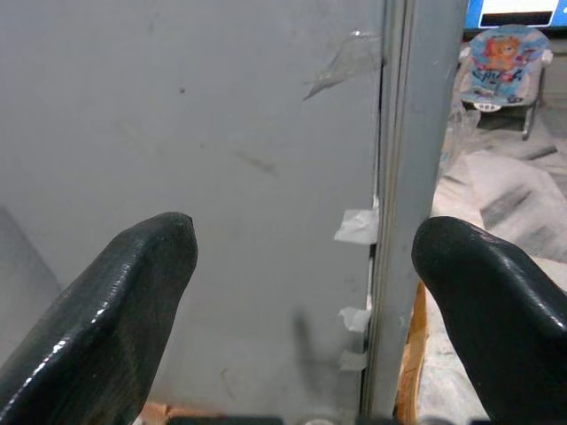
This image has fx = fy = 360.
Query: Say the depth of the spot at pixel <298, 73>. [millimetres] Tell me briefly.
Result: Roughly 228 mm from the viewpoint.
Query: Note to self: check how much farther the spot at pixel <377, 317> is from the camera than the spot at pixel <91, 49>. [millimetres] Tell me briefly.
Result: By about 123 mm.
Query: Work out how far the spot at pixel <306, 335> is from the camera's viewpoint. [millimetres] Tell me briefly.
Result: Maybe 415 mm.
